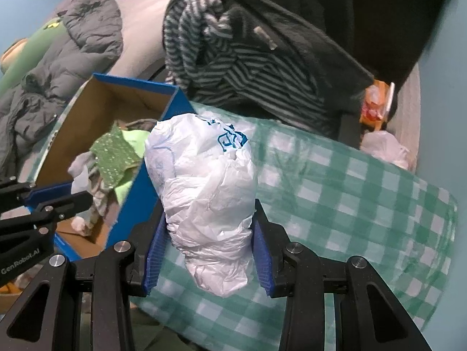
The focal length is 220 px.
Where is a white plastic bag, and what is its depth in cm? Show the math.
Location: (199, 167)
Endpoints: (166, 217), (256, 187)
Span in pixels = √((256 − 166)² + (217 − 187)²) = 95 px
Actual span ≈ 4.6 cm
Depth = focal length × actual span / span in pixels = 220 × 4.6 / 95 = 10.7 cm
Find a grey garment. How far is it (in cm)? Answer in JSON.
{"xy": [24, 114], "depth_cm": 83.7}
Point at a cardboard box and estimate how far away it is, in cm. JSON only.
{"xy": [107, 100], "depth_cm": 45.0}
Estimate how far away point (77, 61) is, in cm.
85.9
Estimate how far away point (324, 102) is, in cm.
46.3
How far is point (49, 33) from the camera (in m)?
1.083
